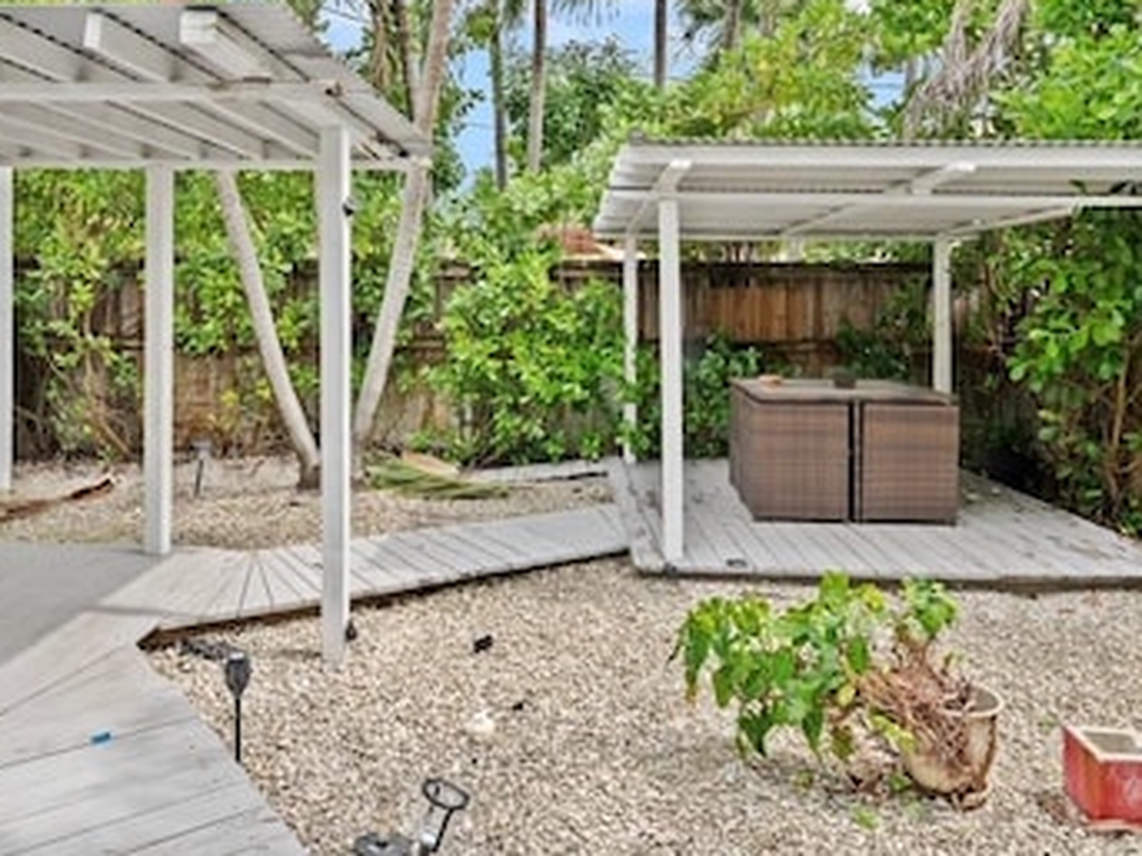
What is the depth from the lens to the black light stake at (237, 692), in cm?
326.8
